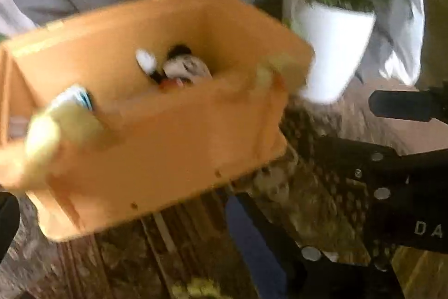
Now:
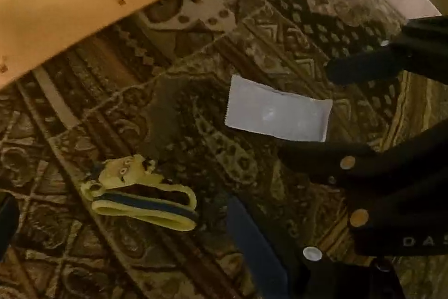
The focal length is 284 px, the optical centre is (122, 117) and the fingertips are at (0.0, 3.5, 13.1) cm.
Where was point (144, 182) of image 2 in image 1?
[212, 294]
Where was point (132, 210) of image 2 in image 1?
out of view
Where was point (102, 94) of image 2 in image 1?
[195, 237]
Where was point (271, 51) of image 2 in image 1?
[307, 218]
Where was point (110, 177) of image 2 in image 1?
[193, 288]
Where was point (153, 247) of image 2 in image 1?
out of view
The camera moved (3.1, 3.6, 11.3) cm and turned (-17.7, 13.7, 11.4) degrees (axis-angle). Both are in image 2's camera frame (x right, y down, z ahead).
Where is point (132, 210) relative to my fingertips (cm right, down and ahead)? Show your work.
Match in image 1: out of view, so can't triangulate
Depth by eye ≈ 12.7 cm
Right of the camera = (x − centre x) × depth ÷ focal length = (132 − 122) × 12.7 ÷ 284 = 0.4 cm
Down from the camera = (y − centre y) × depth ÷ focal length = (210 − 117) × 12.7 ÷ 284 = 4.2 cm
Offset = (right, down, depth) − fingertips = (0.4, 4.2, 12.7) − (0.0, 3.5, 13.1) = (0.4, 0.7, -0.4) cm
Would the fingertips close on that exact spot? yes
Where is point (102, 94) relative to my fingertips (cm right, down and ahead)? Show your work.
Match in image 1: (195, 237)
Lens distortion: too large to triangulate
Depth by eye ≈ 17.7 cm
Right of the camera = (x − centre x) × depth ÷ focal length = (102 − 122) × 17.7 ÷ 284 = -1.2 cm
Down from the camera = (y − centre y) × depth ÷ focal length = (94 − 117) × 17.7 ÷ 284 = -1.4 cm
Offset = (right, down, depth) − fingertips = (-1.2, -1.4, 17.7) − (0.0, 3.5, 13.1) = (-1.2, -4.9, 4.6) cm
Would the fingertips close on that exact spot? no
